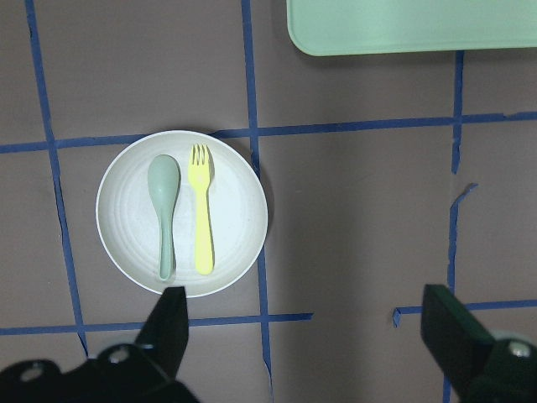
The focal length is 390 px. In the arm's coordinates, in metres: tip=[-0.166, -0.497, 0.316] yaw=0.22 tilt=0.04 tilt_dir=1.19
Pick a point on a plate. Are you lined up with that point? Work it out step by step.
Plate: pixel (235, 210)
Where the gripper would land: (284, 186)
Gap right in the image ≈ -0.060 m
Gap up in the image ≈ -0.027 m
Image right, in the arm's axes = (cos(yaw), sin(yaw)) = (cos(0.22), sin(0.22)) = (0.976, 0.218)
Image up, in the arm's axes = (-sin(yaw), cos(yaw)) = (-0.218, 0.976)
Move = gap right × image right + gap up × image up = -0.060 × (0.976, 0.218) + (-0.027) × (-0.218, 0.976) = (-0.053, -0.039) m
Goal = tip + move = (-0.166, -0.497) + (-0.053, -0.039) = (-0.219, -0.536) m
Length of the move = √((-0.053)² + (-0.039)²) = 0.066 m
Lined up (within 0.02 m)? 0.066 ≥ 0.02, so no
